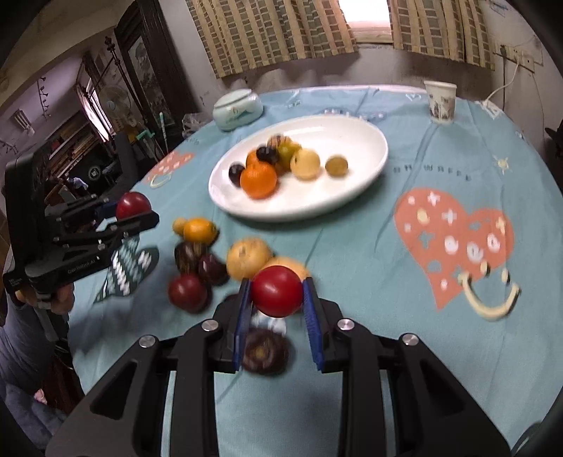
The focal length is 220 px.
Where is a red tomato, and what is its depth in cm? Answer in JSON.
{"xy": [276, 289], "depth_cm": 10.4}
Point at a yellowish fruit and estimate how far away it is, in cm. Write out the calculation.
Location: (249, 254)
Endpoints: (230, 275), (262, 240)
Size in the image = √((262 - 230)² + (275 - 240)²) = 47 px
Physical size ≈ 4.5 cm
Depth = focal length × physical size / size in the image = 220 × 4.5 / 47 = 21.1 cm
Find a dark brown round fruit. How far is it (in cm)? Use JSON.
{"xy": [188, 252], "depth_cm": 21.5}
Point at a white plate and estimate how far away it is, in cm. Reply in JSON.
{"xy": [352, 138], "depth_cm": 30.2}
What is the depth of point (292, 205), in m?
0.251
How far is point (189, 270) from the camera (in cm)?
21.4
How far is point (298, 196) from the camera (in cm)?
25.9
